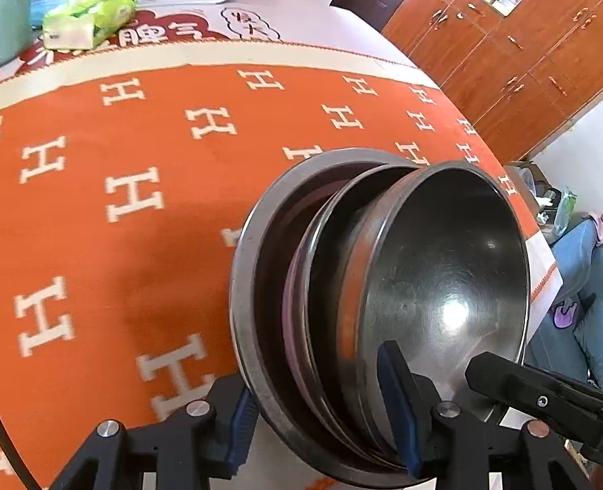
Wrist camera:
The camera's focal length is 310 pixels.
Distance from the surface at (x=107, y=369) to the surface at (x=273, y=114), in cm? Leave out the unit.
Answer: 30.5
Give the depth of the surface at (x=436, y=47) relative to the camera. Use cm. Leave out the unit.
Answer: 167.8
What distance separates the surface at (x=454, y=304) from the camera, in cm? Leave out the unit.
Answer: 13.6
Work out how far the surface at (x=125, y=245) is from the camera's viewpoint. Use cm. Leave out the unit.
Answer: 20.9
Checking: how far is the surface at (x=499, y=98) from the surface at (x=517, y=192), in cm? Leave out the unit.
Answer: 142.9
